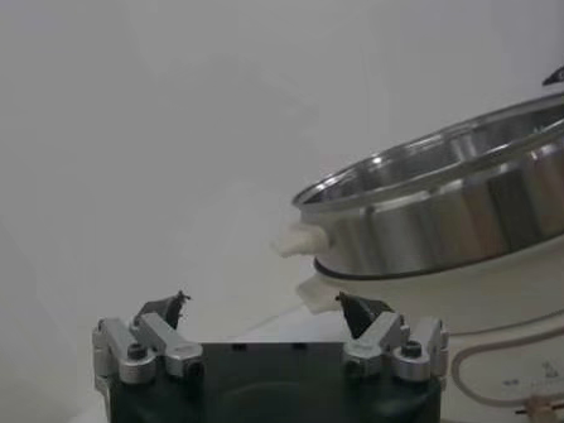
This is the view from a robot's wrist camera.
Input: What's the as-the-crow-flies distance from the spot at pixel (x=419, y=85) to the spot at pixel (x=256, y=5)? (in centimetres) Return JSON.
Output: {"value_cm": 33.1}
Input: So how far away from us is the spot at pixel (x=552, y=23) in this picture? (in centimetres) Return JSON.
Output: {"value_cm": 86.5}
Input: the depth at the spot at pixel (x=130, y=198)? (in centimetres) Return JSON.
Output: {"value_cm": 65.2}
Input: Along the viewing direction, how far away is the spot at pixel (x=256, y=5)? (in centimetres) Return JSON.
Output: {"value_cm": 69.5}
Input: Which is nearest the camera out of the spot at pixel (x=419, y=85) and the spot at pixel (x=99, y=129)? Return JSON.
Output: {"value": "spot at pixel (x=99, y=129)"}
